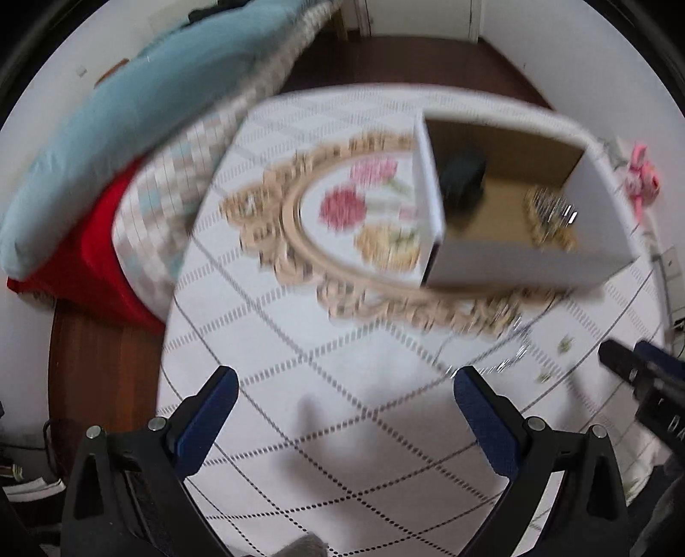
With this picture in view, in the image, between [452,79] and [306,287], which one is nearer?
[306,287]

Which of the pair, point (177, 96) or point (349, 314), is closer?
point (349, 314)

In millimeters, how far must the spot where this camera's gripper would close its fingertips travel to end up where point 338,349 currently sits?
58

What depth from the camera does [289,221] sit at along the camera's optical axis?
0.230m

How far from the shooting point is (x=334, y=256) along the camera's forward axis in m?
0.212

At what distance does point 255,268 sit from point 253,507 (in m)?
0.210

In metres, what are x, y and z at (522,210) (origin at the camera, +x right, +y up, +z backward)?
(0.168, 0.076, -0.198)

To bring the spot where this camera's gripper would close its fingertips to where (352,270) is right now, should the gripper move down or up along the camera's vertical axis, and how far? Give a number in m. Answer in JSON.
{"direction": "up", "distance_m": 0.051}

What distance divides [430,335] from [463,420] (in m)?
0.069

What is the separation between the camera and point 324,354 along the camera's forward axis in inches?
7.39

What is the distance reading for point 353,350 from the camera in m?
0.186

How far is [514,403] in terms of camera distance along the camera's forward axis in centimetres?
15.3

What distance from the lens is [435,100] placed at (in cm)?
26.6

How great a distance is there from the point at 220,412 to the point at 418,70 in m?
1.562

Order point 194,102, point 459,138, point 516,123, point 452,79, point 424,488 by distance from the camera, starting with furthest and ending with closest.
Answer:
point 452,79 > point 194,102 > point 516,123 > point 459,138 > point 424,488

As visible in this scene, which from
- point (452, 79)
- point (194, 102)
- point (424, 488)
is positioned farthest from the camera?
point (452, 79)

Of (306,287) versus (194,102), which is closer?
(306,287)

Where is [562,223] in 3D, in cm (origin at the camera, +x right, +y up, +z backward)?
(21.1, 6.5, -18.2)

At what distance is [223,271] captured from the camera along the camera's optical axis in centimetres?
22.5

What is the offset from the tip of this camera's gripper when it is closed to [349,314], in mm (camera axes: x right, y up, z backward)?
(4, 17, -64)

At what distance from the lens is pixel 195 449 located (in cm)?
6.4

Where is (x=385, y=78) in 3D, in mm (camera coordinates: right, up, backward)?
(203, 1047, -972)

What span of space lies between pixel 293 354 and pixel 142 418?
85.9 centimetres

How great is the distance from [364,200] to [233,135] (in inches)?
10.66

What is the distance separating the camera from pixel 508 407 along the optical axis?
0.072 meters

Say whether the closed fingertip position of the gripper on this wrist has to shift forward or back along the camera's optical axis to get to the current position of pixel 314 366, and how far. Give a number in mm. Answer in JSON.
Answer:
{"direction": "forward", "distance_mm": 56}

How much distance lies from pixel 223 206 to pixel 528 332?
0.312m
